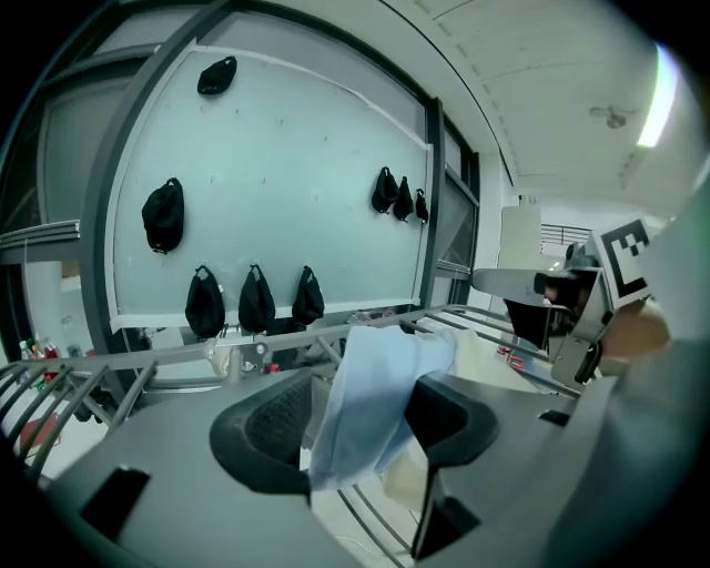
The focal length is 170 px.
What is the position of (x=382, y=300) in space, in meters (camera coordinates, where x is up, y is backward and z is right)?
(-0.091, -1.016, 0.139)

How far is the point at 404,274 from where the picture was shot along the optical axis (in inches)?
43.19

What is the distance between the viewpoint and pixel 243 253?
21.64 inches

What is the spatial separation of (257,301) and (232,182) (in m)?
0.449

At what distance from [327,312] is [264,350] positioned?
57.3 centimetres

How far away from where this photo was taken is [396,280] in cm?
105.8

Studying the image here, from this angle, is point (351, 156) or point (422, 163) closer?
point (351, 156)

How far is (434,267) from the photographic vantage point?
1121mm

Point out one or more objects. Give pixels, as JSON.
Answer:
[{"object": "blue cloth", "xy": [367, 426]}]

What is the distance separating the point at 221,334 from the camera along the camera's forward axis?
52.7 centimetres

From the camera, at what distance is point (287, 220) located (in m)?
0.622

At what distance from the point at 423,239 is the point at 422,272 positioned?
9.31 inches

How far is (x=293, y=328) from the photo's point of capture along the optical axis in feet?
2.379

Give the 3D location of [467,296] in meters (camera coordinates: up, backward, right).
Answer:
(-0.130, -1.704, 1.215)

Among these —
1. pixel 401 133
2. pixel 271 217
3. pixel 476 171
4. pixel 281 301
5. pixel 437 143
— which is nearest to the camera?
pixel 271 217

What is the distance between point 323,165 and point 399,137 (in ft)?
2.091

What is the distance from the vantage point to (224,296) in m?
0.533

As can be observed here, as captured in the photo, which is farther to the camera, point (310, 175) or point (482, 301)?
point (482, 301)
